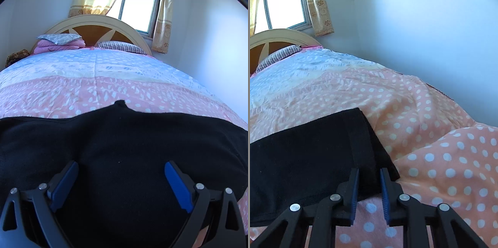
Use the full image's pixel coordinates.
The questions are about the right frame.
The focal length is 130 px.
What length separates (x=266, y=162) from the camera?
141 millimetres

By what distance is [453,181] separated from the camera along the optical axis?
4.04 inches

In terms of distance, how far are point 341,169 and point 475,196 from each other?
0.14m

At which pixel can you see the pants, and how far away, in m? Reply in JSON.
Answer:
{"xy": [290, 161], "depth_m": 0.143}

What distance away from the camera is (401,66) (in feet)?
4.48

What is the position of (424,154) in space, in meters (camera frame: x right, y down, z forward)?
(0.054, 0.032, 0.133)

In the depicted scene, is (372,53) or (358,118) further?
(372,53)

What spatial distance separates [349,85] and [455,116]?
252 mm

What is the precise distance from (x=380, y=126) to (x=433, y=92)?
0.19m

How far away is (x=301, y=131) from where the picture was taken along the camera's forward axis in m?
0.17

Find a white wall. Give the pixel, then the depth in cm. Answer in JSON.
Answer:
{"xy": [442, 42], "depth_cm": 81.6}

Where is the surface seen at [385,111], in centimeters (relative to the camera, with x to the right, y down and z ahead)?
(1.7, -1.9, 20.5)

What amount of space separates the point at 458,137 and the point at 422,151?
4.8 cm

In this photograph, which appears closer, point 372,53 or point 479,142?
point 479,142

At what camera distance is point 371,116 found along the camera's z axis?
0.650ft

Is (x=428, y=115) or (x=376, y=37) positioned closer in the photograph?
(x=428, y=115)

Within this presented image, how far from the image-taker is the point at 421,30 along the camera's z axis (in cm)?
91.1

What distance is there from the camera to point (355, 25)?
159.2 centimetres

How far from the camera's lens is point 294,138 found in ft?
0.54
